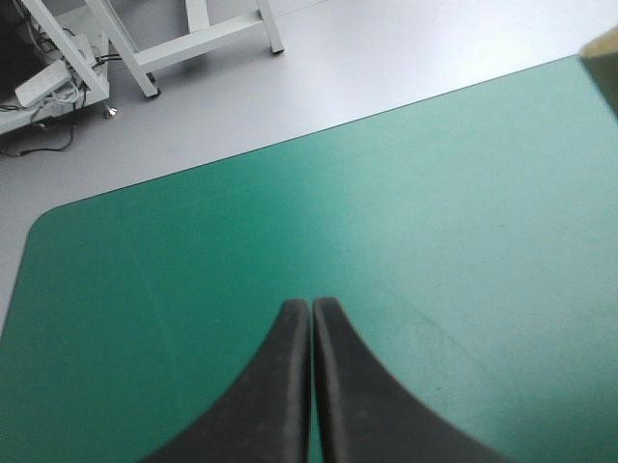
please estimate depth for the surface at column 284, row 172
~0.511 metres
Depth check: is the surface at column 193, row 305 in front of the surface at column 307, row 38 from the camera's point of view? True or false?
true
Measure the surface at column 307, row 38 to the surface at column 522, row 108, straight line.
~1.526 metres
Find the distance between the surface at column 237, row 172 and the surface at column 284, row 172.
~0.056 metres
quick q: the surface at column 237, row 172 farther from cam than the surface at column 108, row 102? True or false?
false
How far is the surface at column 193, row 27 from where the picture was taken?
~1.879 metres
